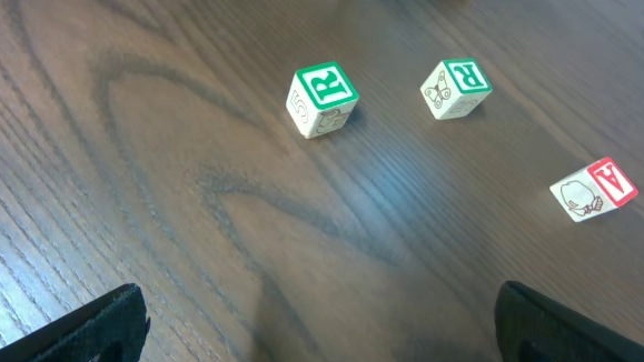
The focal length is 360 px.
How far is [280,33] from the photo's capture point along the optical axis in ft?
0.84

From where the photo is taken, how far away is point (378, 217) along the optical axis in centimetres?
21.3

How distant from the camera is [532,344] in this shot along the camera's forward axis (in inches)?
3.04

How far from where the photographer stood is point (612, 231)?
0.26 m

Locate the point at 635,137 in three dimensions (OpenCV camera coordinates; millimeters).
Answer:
(273, -38, 316)

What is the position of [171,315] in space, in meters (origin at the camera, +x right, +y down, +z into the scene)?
(-0.068, 0.061, 0.162)

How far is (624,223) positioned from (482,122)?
4.96 inches

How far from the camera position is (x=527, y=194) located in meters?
0.25

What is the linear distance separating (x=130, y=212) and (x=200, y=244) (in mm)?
38

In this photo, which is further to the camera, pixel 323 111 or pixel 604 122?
pixel 604 122

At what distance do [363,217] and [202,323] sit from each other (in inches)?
3.99

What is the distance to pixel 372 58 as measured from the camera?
0.27 metres

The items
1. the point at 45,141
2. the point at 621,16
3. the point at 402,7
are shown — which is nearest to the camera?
the point at 45,141

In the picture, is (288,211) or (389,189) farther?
(389,189)

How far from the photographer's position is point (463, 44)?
0.31m

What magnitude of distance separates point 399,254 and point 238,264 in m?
0.09

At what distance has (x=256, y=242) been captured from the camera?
0.19 metres

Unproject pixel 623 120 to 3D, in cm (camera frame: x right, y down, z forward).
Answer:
(26.7, -5.4, 32.2)

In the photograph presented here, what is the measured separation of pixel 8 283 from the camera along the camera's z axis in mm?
150

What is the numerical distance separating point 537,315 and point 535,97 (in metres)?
0.28

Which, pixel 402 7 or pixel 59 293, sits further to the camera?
pixel 402 7

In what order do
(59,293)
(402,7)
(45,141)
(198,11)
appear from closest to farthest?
1. (59,293)
2. (45,141)
3. (198,11)
4. (402,7)
